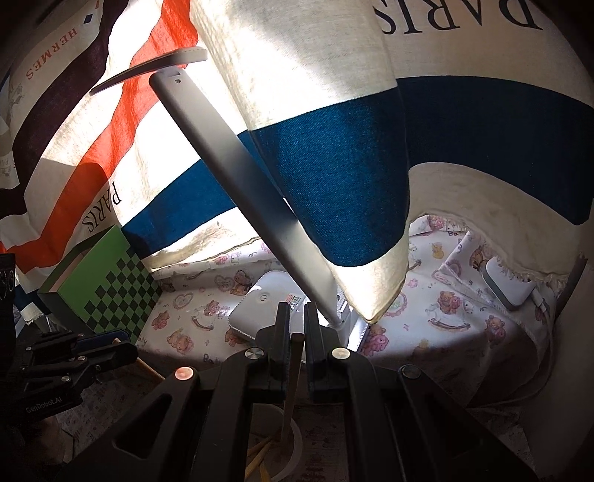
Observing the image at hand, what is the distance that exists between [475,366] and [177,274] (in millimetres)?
398

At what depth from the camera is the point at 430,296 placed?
0.191 metres

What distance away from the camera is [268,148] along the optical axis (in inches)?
3.26

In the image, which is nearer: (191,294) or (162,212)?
(162,212)

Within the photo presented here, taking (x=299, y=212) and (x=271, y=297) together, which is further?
(x=271, y=297)

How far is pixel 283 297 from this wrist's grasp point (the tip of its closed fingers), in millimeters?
93

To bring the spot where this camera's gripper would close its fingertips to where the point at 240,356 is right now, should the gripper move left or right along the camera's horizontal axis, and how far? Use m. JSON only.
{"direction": "left", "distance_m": 0.022}

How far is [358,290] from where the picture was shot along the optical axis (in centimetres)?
11.1

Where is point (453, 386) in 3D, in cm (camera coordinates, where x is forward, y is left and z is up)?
(20.5, -20.3, -17.7)

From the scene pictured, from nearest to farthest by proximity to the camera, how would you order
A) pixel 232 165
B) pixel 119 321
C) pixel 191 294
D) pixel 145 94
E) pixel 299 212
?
pixel 299 212
pixel 232 165
pixel 145 94
pixel 119 321
pixel 191 294

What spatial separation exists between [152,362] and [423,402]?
0.322 metres

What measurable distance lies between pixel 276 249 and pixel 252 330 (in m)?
0.099

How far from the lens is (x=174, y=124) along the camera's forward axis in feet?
0.544

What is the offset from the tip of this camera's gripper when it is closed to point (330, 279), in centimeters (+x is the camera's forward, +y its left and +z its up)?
(2.0, -2.1, 1.7)

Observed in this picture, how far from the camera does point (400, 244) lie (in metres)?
0.100

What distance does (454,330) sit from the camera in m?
0.158

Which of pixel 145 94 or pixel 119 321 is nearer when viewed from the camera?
pixel 145 94

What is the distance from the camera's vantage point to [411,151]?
14.1 centimetres

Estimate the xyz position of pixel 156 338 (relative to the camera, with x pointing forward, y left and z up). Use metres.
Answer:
(0.237, 0.181, -0.113)

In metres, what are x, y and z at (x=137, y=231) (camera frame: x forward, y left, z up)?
(0.281, 0.240, 0.028)

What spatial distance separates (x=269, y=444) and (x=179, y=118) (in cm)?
29.8

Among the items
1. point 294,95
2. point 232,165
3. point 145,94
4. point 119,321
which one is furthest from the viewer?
point 119,321

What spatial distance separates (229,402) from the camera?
5.4cm

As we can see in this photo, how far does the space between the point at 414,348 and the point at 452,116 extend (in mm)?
181

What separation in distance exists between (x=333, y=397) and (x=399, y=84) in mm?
176

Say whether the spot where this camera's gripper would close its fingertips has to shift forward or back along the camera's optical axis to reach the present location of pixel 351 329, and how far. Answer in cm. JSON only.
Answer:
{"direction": "forward", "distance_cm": 3.9}

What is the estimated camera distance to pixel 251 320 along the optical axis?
0.672 ft
